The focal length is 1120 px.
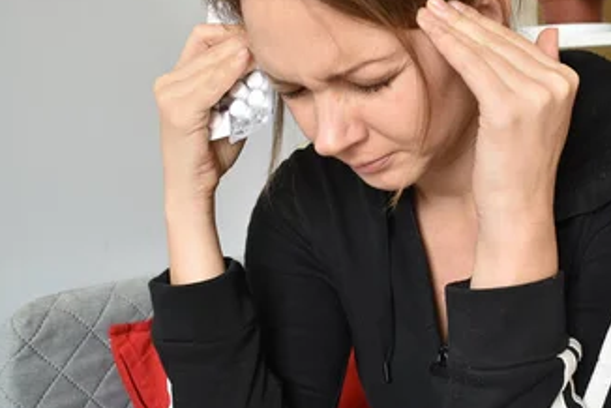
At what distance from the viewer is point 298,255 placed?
1.26 metres

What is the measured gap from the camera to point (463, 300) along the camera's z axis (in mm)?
953

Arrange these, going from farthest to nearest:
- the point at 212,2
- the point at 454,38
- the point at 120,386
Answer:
1. the point at 120,386
2. the point at 212,2
3. the point at 454,38

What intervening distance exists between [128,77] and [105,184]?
17 cm

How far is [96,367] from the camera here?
1479 millimetres

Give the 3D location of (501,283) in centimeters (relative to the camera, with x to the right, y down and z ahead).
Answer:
(17, 7, 96)

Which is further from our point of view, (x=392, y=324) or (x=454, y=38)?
(x=392, y=324)

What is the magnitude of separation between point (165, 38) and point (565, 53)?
813 millimetres

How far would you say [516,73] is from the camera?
0.95 m

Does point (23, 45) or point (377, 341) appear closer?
point (377, 341)

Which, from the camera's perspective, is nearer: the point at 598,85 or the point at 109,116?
the point at 598,85

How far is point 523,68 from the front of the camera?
37.4 inches

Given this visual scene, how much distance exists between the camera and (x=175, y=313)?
1150 mm

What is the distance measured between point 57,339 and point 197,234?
0.35 metres

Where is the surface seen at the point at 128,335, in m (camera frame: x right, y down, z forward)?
(-0.23, 0.17, 1.48)

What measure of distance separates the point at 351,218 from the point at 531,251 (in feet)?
1.02

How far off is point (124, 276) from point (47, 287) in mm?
151

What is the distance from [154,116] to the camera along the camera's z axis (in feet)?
5.89

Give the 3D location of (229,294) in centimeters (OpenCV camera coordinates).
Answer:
(-8, 9, 115)

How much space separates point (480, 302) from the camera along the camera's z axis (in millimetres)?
943

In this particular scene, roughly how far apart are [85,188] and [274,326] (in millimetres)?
571

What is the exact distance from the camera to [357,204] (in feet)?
4.04

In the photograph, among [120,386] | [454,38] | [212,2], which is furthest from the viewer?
[120,386]
